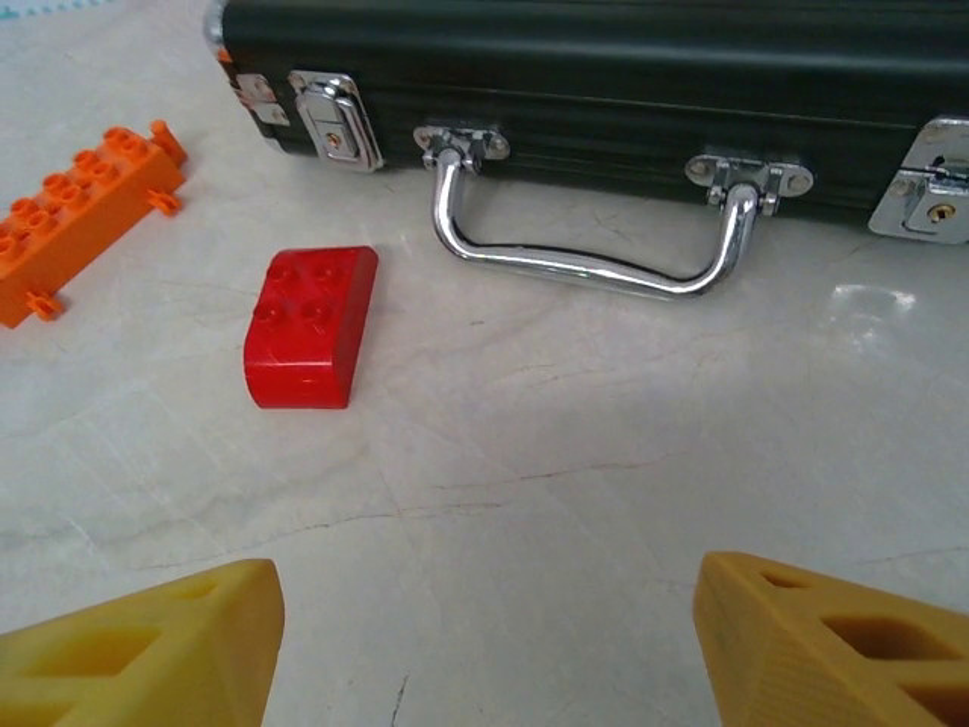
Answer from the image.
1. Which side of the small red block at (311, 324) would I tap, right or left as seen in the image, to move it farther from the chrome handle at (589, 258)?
right
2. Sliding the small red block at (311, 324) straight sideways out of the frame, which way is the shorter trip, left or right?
left
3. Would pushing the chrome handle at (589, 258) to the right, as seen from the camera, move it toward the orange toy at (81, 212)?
no
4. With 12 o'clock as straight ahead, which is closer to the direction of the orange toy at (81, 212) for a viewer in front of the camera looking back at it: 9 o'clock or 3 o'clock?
3 o'clock
